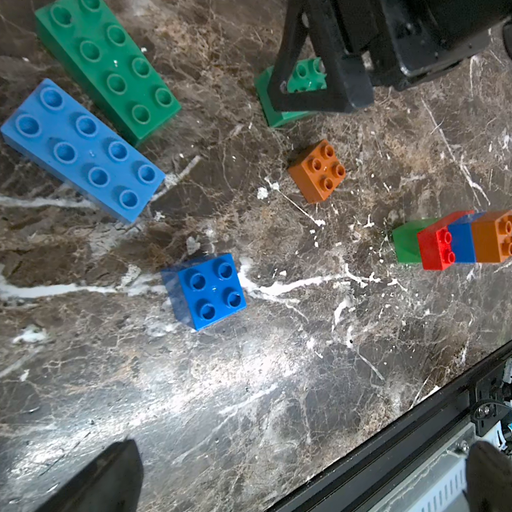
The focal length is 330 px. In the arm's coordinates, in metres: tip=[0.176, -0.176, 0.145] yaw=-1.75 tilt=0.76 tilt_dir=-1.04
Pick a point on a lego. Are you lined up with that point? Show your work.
Lego: pixel (206, 290)
Spot straight below the gripper: (168, 358)
Error right in the image ≈ 0.010 m
Error up in the image ≈ 0.041 m
Image right, in the arm's axes = (cos(yaw), sin(yaw)) = (cos(-1.75), sin(-1.75)) = (-0.178, -0.984)
Image up, in the arm's axes = (-sin(yaw), cos(yaw)) = (0.984, -0.178)
Move = error right * image right + error up * image up = 0.010 * (-0.178, -0.984) + 0.041 * (0.984, -0.178) = (0.039, -0.017) m
Target = tip + move = (0.176, -0.176) + (0.039, -0.017) = (0.215, -0.193) m
Length of the move = sqrt(0.039^2 + (-0.017)^2) = 0.043 m
Lined up (within 0.02 m)? 0.043 >= 0.02, so no
